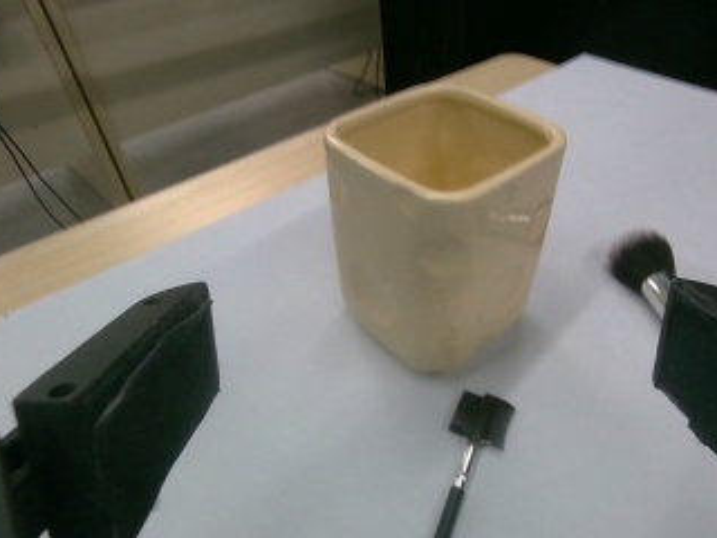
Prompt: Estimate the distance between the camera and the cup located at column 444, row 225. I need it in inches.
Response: approx. 6.7 inches

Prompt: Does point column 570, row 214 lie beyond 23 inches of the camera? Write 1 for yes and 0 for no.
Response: 0

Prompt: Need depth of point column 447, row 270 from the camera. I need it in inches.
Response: approx. 7.3 inches

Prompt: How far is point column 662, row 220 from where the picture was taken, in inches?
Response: approx. 12.5 inches

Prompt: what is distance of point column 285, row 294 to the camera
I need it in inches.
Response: approx. 11.3 inches

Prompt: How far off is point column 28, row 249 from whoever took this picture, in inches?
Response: approx. 14.5 inches

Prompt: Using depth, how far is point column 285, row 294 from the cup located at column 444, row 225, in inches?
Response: approx. 5.5 inches

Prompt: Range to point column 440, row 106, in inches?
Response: approx. 9.2 inches

